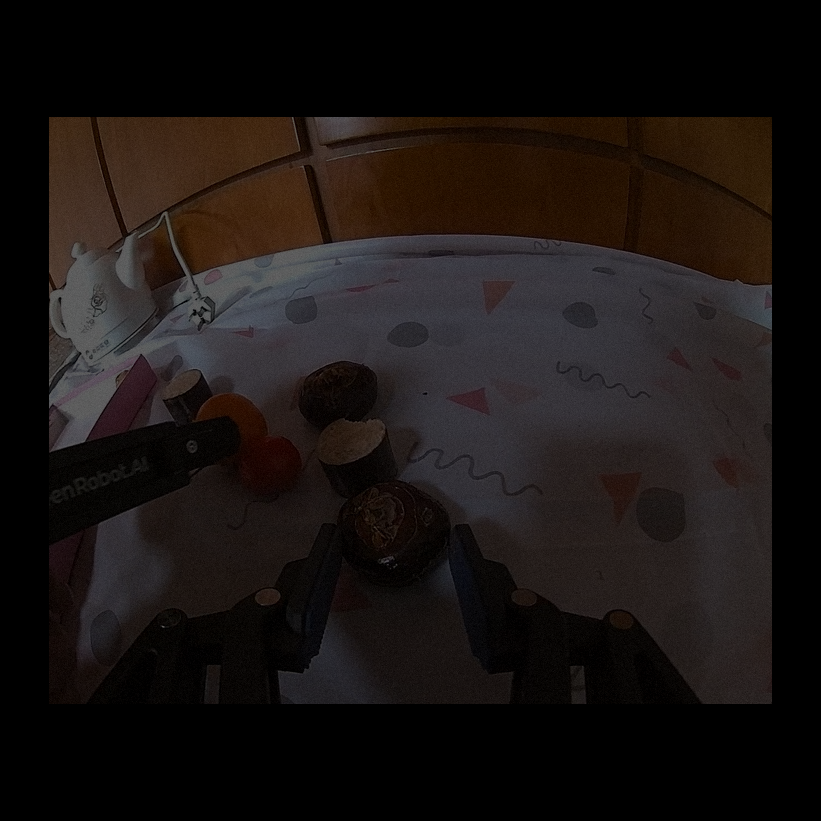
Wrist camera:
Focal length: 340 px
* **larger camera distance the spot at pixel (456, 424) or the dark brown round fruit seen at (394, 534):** spot at pixel (456, 424)
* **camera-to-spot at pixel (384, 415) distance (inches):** 7.4
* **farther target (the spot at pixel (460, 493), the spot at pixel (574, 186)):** spot at pixel (574, 186)
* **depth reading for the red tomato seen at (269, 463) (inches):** 5.7
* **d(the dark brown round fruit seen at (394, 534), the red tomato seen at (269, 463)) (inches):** 2.8
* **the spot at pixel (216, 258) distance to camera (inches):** 16.3
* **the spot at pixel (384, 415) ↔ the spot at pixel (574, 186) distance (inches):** 14.0
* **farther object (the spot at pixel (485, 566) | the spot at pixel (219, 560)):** spot at pixel (219, 560)
